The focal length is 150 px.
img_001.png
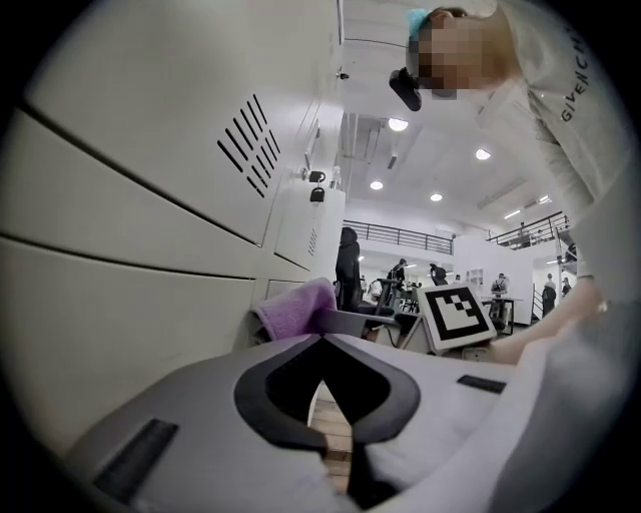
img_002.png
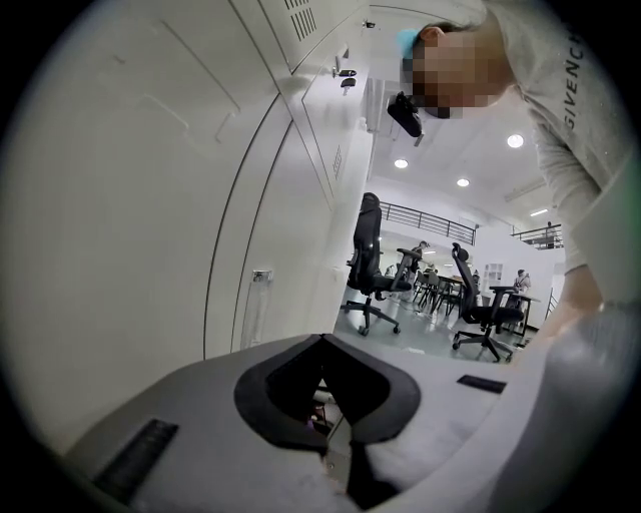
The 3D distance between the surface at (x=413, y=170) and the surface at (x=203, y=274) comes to 769.3 centimetres.
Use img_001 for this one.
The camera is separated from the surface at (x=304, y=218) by 28.1 centimetres.
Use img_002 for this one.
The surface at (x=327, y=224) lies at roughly 37.3 centimetres from the camera.
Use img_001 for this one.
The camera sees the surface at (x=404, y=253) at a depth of 624.5 centimetres.
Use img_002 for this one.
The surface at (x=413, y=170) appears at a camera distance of 543.7 centimetres.
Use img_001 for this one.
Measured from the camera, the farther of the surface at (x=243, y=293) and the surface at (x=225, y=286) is the surface at (x=243, y=293).
